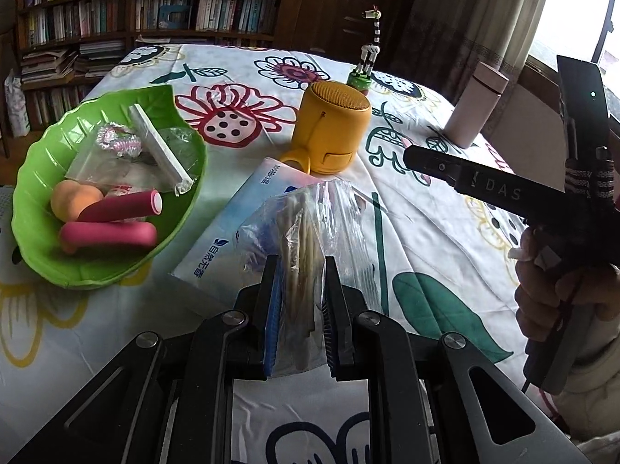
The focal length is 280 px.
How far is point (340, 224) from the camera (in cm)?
14.4
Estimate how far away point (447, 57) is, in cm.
128.0
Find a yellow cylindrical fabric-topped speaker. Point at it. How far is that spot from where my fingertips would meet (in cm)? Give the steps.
Where the fingertips would meet: at (298, 263), depth ≈ 13.1 cm
Yellow cylindrical fabric-topped speaker: at (334, 114), depth ≈ 24.5 cm
Forward = object depth - fingertip depth = 24.5 - 13.1 = 11.4 cm
Right of the fingertips ≈ 3.2 cm
Down from the fingertips ≈ -10.3 cm
Straight-line distance = √(forward² + right² + down²) = √(11.4² + 3.2² + (-10.3)²) = 15.7 cm
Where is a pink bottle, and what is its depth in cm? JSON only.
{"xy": [485, 86], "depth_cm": 37.6}
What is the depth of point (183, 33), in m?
1.21
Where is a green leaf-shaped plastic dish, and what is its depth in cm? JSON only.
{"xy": [89, 269], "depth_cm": 14.8}
